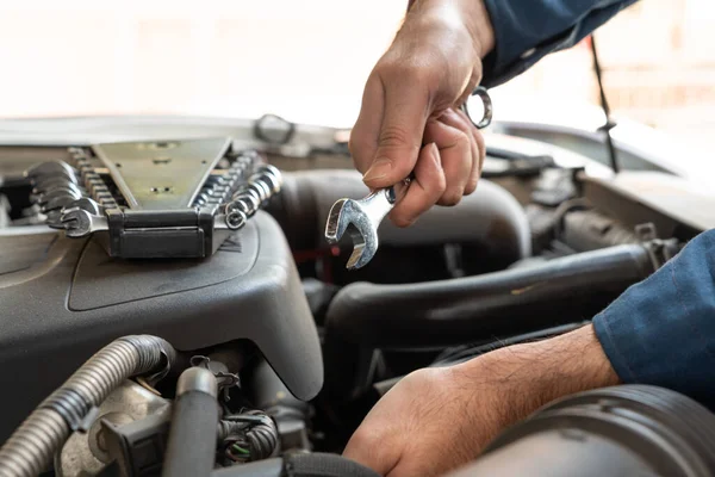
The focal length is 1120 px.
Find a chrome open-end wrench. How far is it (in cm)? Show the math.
Position in the image: (378, 206)
Edges: (328, 242), (487, 97)
Size in the image = √((487 − 328)² + (242 − 97)²) = 215 px
Real size ≈ 16.7 cm
Depth = focal length × real size / size in the image = 1120 × 16.7 / 215 = 87.0 cm
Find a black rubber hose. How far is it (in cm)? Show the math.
Position in the image: (472, 307)
Edges: (324, 345), (651, 266)
Size in the image = √((651 − 324)² + (345 − 266)²) = 336 px
Real size ≈ 30.4 cm
Depth = focal length × real size / size in the image = 1120 × 30.4 / 336 = 101.3 cm
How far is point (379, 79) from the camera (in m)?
1.00
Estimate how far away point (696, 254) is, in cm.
80.5
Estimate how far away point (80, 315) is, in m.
0.79
